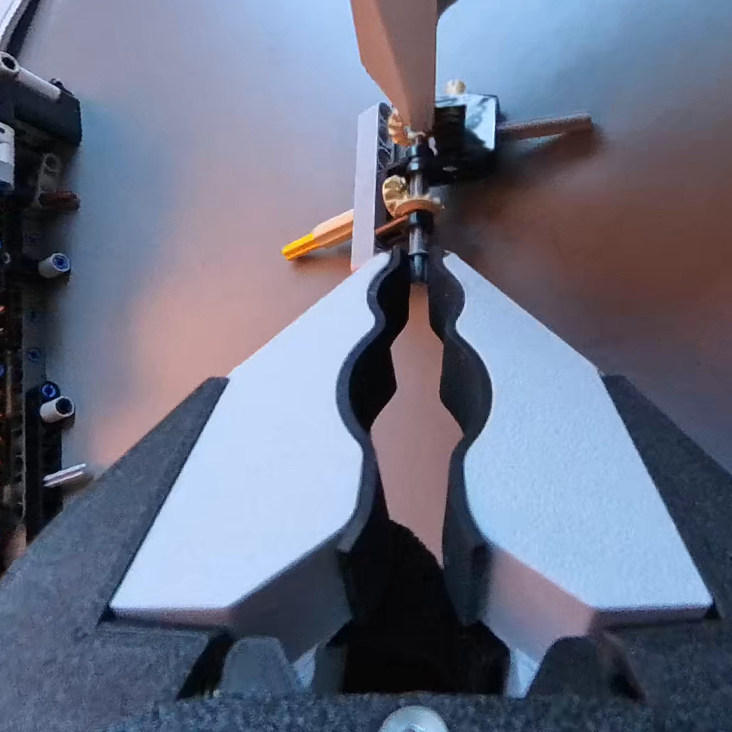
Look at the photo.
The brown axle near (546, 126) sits 14.5 centimetres from the camera.
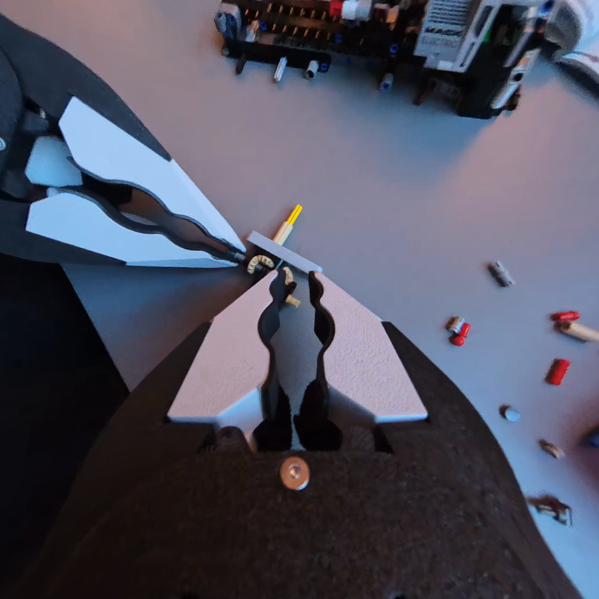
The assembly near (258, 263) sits 16.8 centimetres from the camera.
